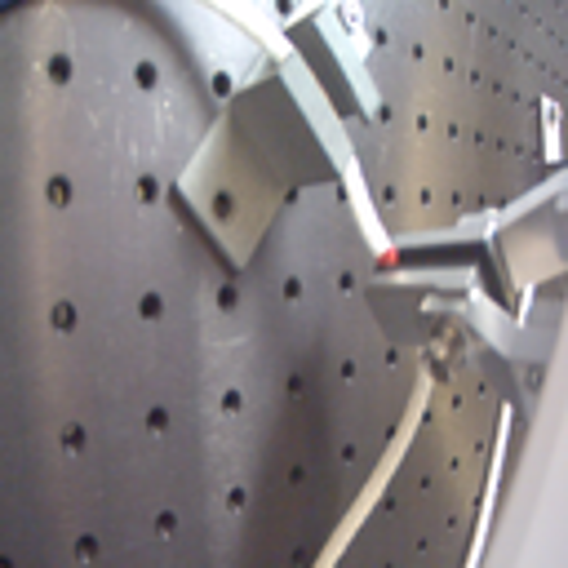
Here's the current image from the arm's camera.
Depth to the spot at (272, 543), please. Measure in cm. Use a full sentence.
The camera is separated from the spot at (272, 543) by 15.2 centimetres.
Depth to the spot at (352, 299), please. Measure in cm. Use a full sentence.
The camera is separated from the spot at (352, 299) by 17.0 centimetres.
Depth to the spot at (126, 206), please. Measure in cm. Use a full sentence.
The camera is separated from the spot at (126, 206) by 11.9 centimetres.
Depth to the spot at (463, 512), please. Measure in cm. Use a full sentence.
The camera is separated from the spot at (463, 512) by 22.8 centimetres.
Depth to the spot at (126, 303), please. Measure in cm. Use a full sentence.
The camera is separated from the spot at (126, 303) by 12.0 centimetres.
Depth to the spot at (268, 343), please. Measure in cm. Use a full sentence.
The camera is separated from the spot at (268, 343) by 14.9 centimetres.
